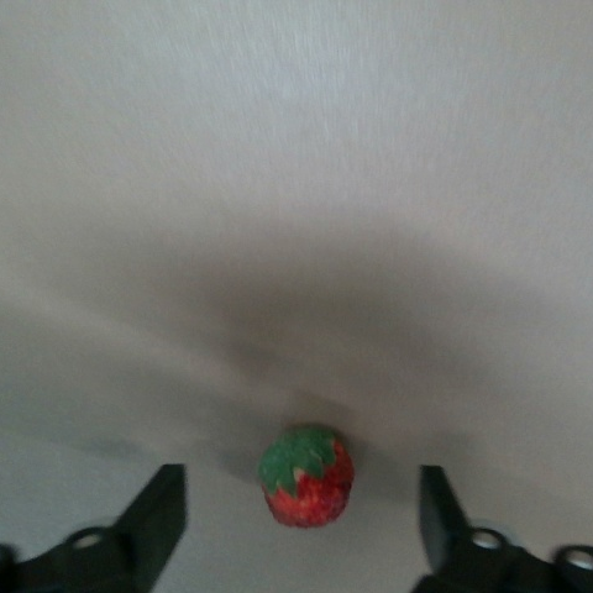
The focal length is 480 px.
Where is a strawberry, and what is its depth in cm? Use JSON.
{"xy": [305, 470], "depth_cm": 15.0}
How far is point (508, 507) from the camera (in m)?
0.18
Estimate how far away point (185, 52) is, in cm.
13.7
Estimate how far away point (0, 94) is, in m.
0.14
